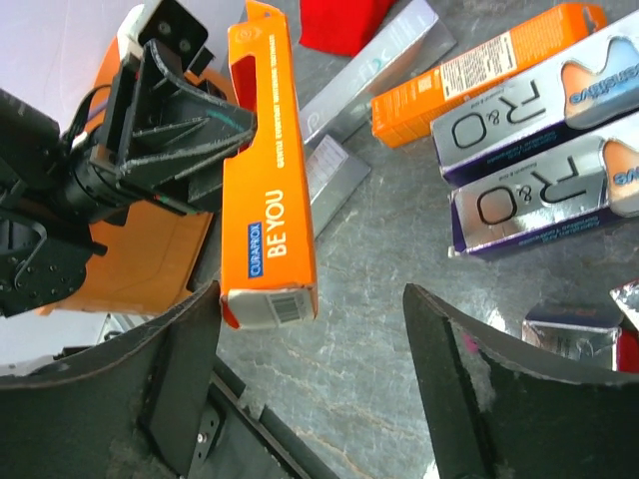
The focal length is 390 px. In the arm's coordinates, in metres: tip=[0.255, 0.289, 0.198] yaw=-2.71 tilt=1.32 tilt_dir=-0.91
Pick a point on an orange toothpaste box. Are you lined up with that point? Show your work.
Orange toothpaste box: at (270, 278)
Going straight down, the gripper lands at: (312, 294)
Offset right in the image ≈ -0.002 m
Offset up in the image ≈ 0.003 m
Image right, in the arm's axes = (cos(yaw), sin(yaw)) = (cos(-2.71), sin(-2.71)) = (-0.908, -0.418)
Image up, in the arm's axes = (-sin(yaw), cos(yaw)) = (0.418, -0.908)
Move = offset right × image right + offset up × image up = -0.002 × (-0.908, -0.418) + 0.003 × (0.418, -0.908) = (0.003, -0.002) m
Target = tip + move = (0.255, 0.289) + (0.003, -0.002) = (0.258, 0.287) m
Length of the move = √(0.003² + (-0.002)²) = 0.004 m
Lined up (within 0.02 m)? 0.004 < 0.02, so yes
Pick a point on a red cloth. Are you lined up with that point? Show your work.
Red cloth: at (337, 27)
Going straight down, the gripper lands at: (312, 294)
Offset right in the image ≈ -0.099 m (measured parallel to the ground, though from here the point appears right of the landing spot)
Offset up in the image ≈ 0.355 m
Image right, in the arm's axes = (cos(yaw), sin(yaw)) = (cos(-2.71), sin(-2.71)) = (-0.908, -0.418)
Image up, in the arm's axes = (-sin(yaw), cos(yaw)) = (0.418, -0.908)
Move = offset right × image right + offset up × image up = -0.099 × (-0.908, -0.418) + 0.355 × (0.418, -0.908) = (0.238, -0.281) m
Target = tip + move = (0.255, 0.289) + (0.238, -0.281) = (0.493, 0.008) m
Length of the move = √(0.238² + (-0.281)²) = 0.368 m
Lined up (within 0.02 m)? 0.368 ≥ 0.02, so no
